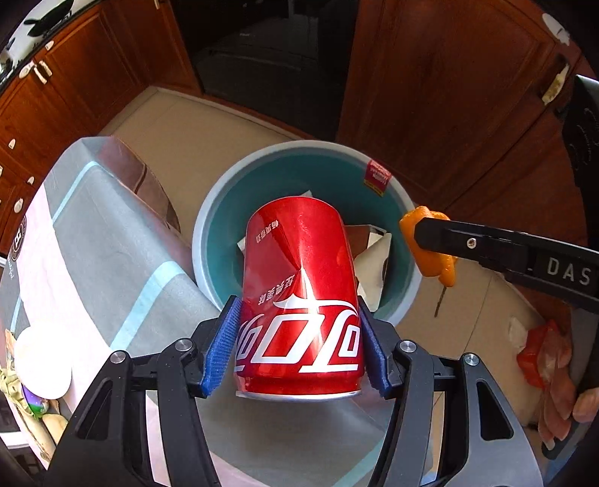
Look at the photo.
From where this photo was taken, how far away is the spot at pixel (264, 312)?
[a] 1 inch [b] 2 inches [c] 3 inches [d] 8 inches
c
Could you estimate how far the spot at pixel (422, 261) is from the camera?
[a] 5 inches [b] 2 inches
a
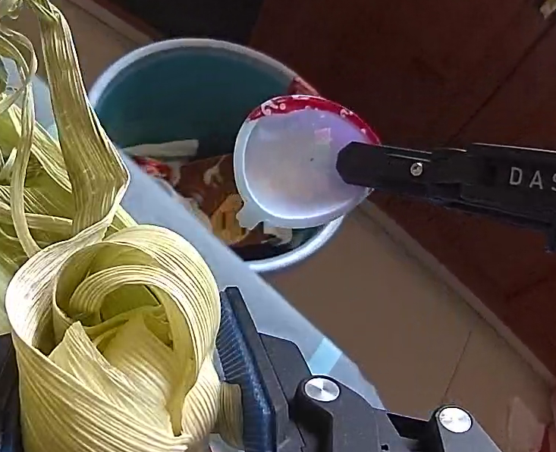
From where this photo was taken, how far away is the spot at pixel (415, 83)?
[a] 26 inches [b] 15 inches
a
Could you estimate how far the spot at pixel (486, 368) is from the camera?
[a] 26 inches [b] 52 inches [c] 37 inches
c
